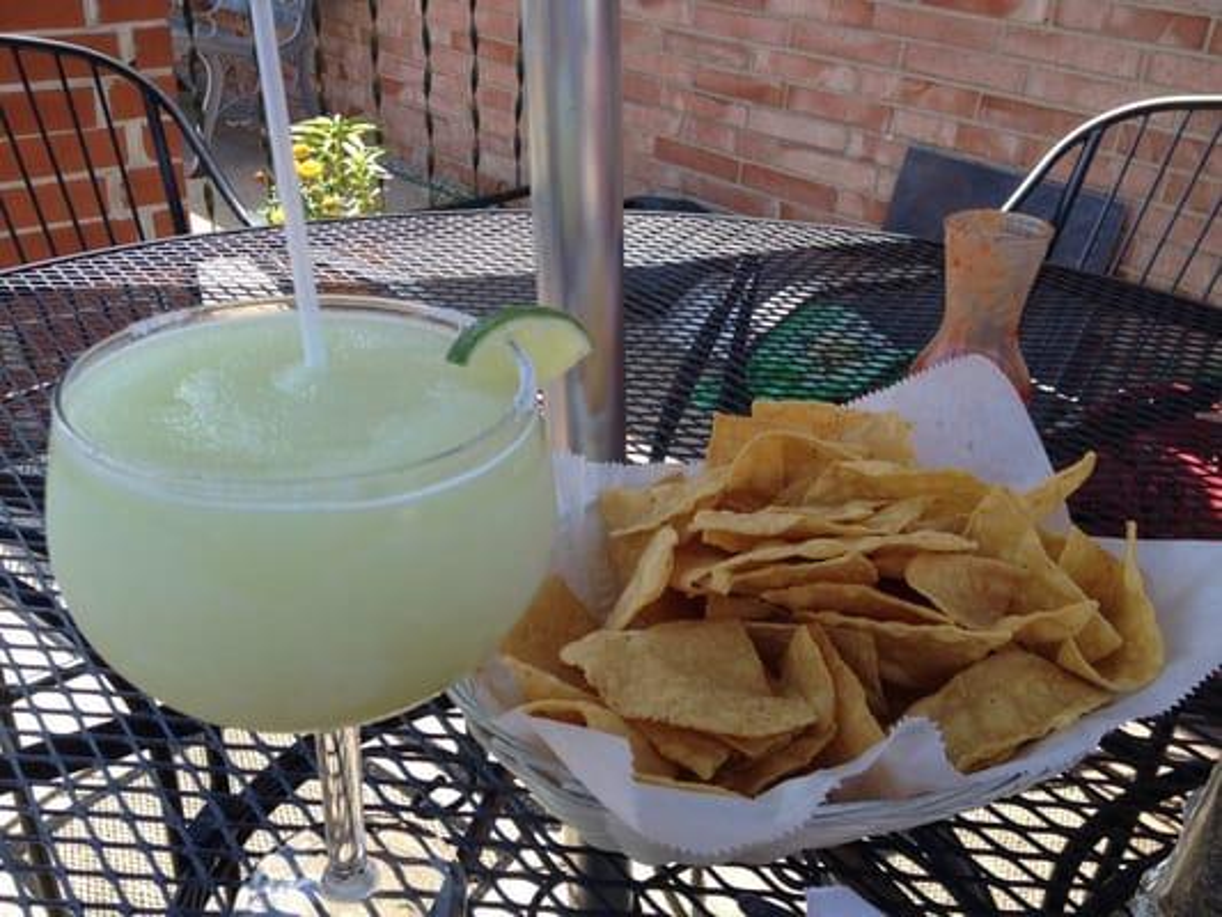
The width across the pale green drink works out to 11 centimetres.
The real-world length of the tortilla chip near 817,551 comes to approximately 9 centimetres.
